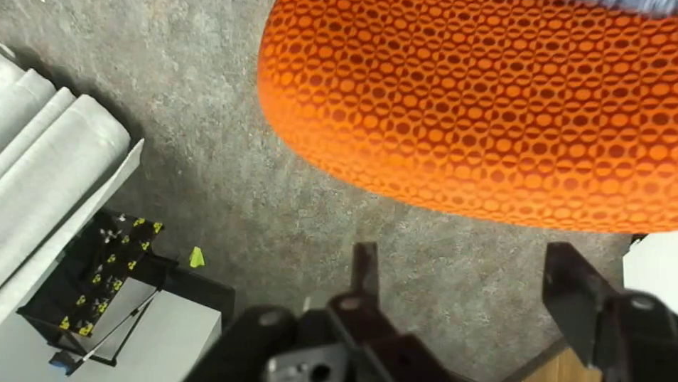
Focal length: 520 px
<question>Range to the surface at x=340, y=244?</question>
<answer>227.8 centimetres</answer>
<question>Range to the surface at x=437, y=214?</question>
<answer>192.3 centimetres</answer>
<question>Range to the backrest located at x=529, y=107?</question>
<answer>45.2 centimetres</answer>
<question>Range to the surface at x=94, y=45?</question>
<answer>187.1 centimetres</answer>
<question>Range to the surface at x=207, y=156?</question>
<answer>212.8 centimetres</answer>
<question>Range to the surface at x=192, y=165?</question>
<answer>220.2 centimetres</answer>
